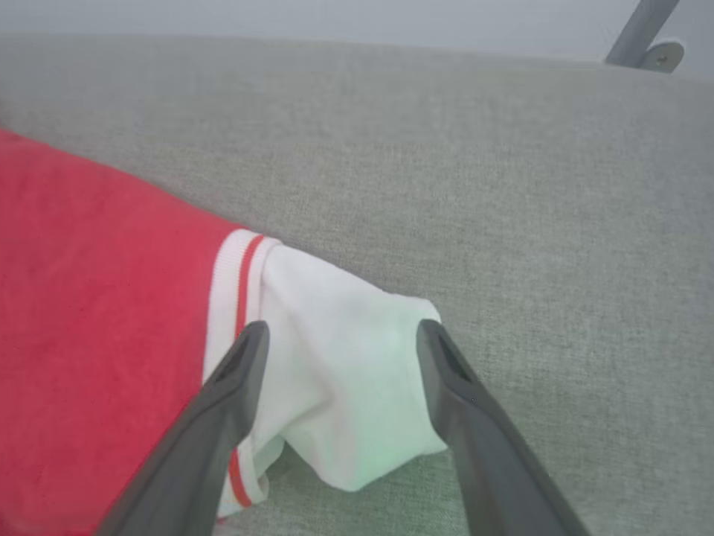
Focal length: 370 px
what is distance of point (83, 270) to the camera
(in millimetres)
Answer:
136 mm.
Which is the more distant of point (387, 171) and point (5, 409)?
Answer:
Point (387, 171).
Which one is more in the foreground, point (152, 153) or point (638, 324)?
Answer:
Point (638, 324).
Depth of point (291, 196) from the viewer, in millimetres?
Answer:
194 mm.
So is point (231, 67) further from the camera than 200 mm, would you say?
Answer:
Yes.
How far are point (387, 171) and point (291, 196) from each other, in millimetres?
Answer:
54 mm.
